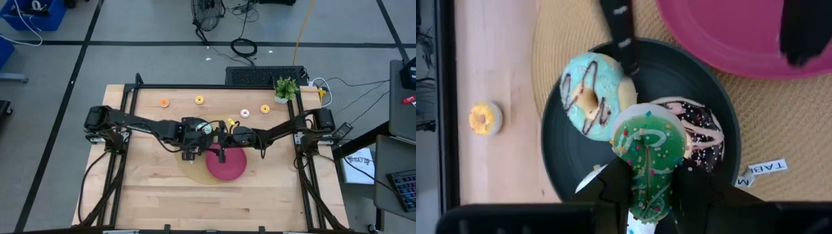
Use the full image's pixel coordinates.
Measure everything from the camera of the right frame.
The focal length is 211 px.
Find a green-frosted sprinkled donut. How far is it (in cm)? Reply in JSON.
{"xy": [647, 153], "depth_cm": 8.2}
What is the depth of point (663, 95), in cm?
20.1
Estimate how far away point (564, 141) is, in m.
0.24
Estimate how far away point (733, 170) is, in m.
0.16
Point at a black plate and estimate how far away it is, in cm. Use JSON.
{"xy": [553, 131], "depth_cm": 23.4}
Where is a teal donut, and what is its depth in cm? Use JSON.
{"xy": [592, 98], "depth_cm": 19.6}
